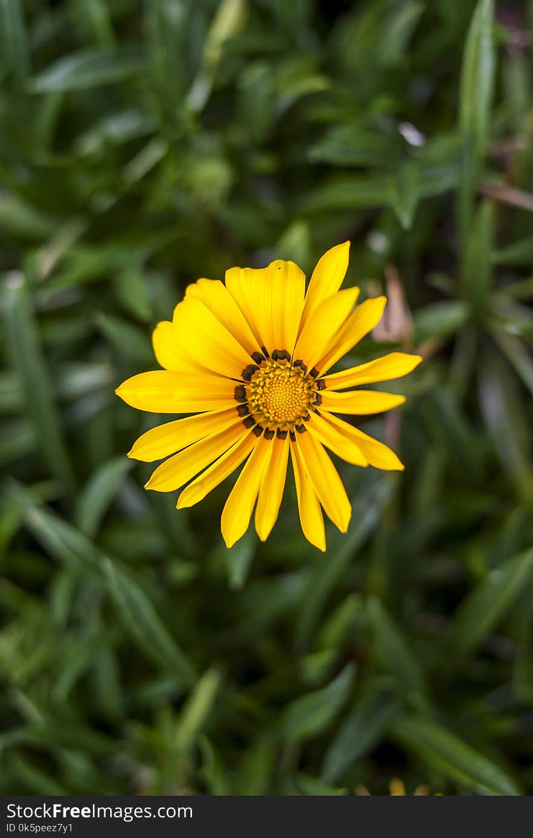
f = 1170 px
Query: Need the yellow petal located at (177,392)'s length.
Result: 1.1 inches.
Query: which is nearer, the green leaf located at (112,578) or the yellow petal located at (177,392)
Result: The yellow petal.
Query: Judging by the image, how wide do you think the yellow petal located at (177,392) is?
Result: 0.4 inches.
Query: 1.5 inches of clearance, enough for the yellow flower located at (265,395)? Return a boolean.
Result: False
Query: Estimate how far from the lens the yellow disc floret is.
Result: 11.3 inches.
